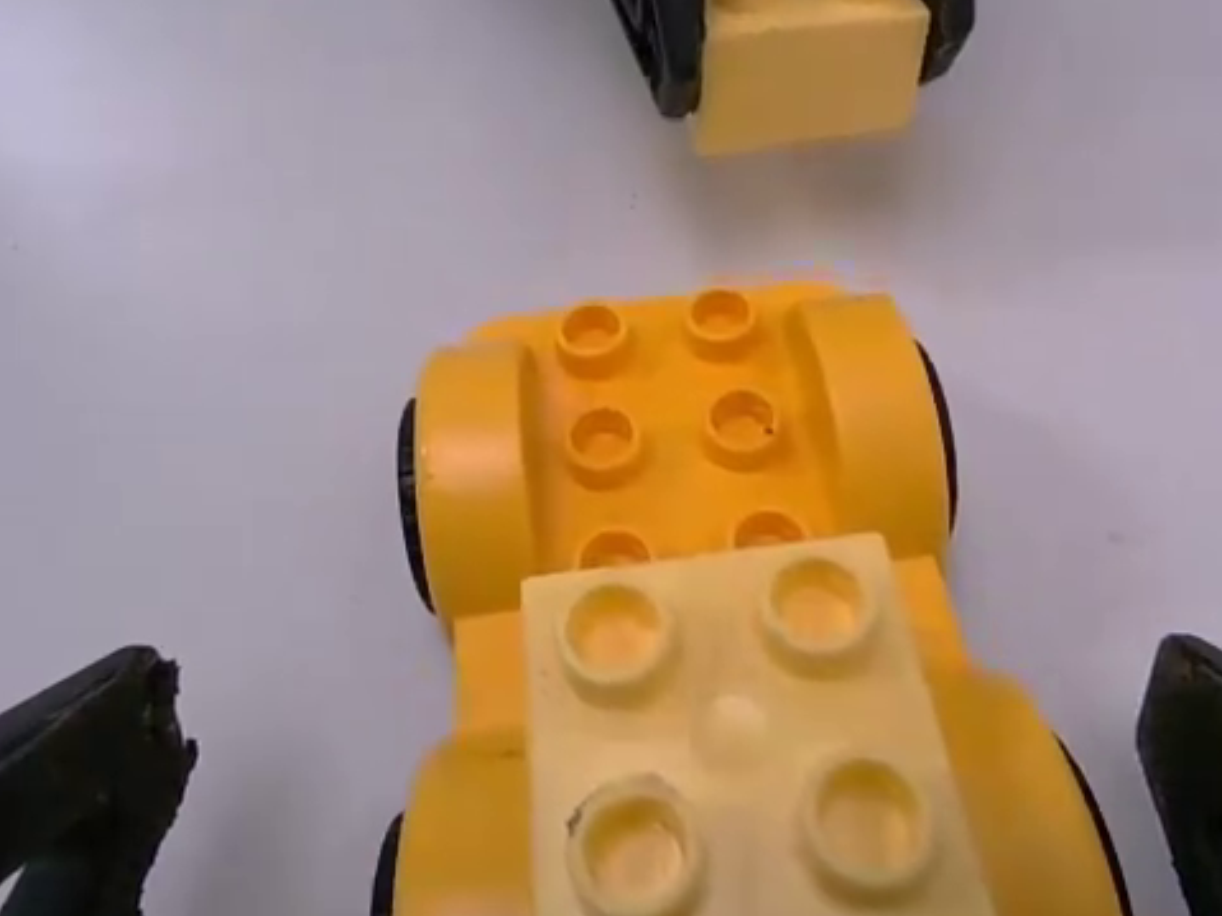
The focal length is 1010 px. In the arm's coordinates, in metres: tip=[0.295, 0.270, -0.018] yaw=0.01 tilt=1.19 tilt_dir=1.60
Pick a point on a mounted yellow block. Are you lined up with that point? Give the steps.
Mounted yellow block: pixel (725, 720)
Where the gripper would land if it went straight down: (660, 700)
Gap right in the image ≈ 0.006 m
Gap up in the image ≈ -0.008 m
Image right, in the arm's axes = (cos(yaw), sin(yaw)) = (cos(0.01), sin(0.01)) = (1.000, 0.010)
Image up, in the arm's axes = (-sin(yaw), cos(yaw)) = (-0.010, 1.000)
Move = gap right · image right + gap up · image up = 0.006 · (1.000, 0.010) + (-0.008) · (-0.010, 1.000) = (0.006, -0.008) m
Goal = tip + move = (0.295, 0.270) + (0.006, -0.008) = (0.301, 0.262) m
Length of the move = √(0.006² + (-0.008)²) = 0.010 m
Lined up (within 0.02 m)? 0.010 < 0.02, so yes
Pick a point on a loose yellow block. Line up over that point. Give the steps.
Loose yellow block: pixel (807, 80)
Where the gripper would land if it went straight down: (660, 700)
Gap right in the image ≈ 0.021 m
Gap up in the image ≈ 0.081 m
Image right, in the arm's axes = (cos(yaw), sin(yaw)) = (cos(0.01), sin(0.01)) = (1.000, 0.010)
Image up, in the arm's axes = (-sin(yaw), cos(yaw)) = (-0.010, 1.000)
Move = gap right · image right + gap up · image up = 0.021 · (1.000, 0.010) + 0.081 · (-0.010, 1.000) = (0.020, 0.081) m
Goal = tip + move = (0.295, 0.270) + (0.020, 0.081) = (0.315, 0.351) m
Length of the move = √(0.020² + 0.081²) = 0.083 m
Lined up before the move (within 0.02 m)? 0.083 ≥ 0.02, so no
